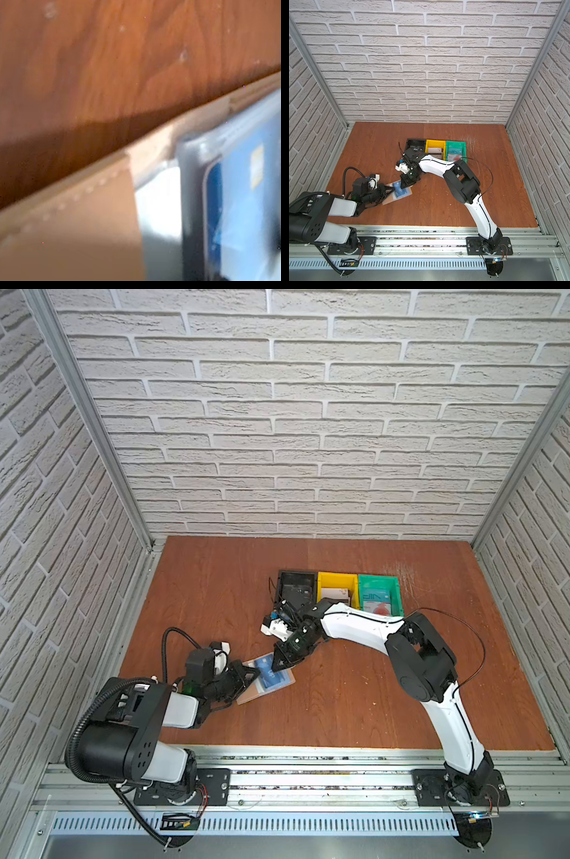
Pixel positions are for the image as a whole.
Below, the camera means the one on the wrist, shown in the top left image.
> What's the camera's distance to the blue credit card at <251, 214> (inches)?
4.7 inches
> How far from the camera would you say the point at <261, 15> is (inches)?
4.8 inches
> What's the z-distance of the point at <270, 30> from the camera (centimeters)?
12.7 centimeters
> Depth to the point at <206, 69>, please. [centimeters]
10.2 centimeters
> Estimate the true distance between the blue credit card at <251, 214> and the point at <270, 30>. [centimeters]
5.9 centimeters
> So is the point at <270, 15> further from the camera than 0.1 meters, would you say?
yes
